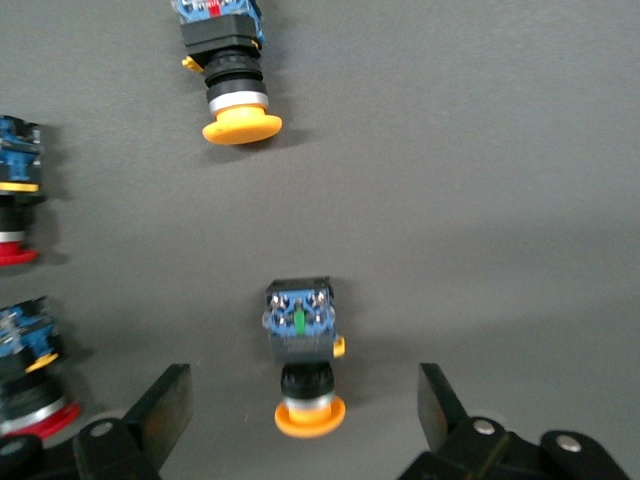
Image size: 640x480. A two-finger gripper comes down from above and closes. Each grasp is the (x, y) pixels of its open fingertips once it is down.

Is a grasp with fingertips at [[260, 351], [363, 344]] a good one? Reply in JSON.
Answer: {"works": true}

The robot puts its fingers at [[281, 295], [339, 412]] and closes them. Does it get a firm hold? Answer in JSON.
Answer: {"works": false, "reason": "finger_hits_object"}

